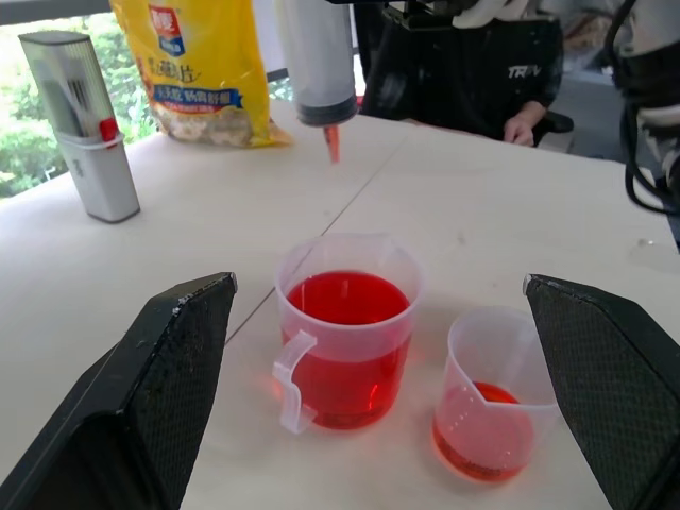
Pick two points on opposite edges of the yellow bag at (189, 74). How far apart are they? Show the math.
Real size ≈ 17.2 cm
Opposite edges: (145, 87), (260, 55)
Size in pixels = √((260 − 145)² + (87 − 55)²) = 119 px
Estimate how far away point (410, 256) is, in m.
0.277
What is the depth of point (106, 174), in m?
0.432
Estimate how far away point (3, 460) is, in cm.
26.2
